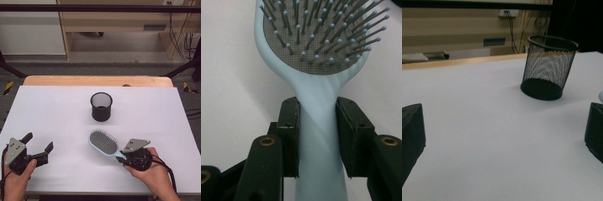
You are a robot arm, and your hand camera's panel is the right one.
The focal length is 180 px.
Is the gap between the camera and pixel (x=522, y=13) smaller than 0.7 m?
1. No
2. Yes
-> 1.
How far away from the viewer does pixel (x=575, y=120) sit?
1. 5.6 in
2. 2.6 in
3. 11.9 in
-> 3.
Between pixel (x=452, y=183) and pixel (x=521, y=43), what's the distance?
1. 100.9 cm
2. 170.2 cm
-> 2.
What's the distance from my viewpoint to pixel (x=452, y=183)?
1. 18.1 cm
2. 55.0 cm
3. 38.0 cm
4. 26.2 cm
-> 1.
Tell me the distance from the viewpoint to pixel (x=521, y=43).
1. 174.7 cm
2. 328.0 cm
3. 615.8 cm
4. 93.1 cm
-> 1.
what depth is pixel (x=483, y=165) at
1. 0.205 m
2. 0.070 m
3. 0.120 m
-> 1.
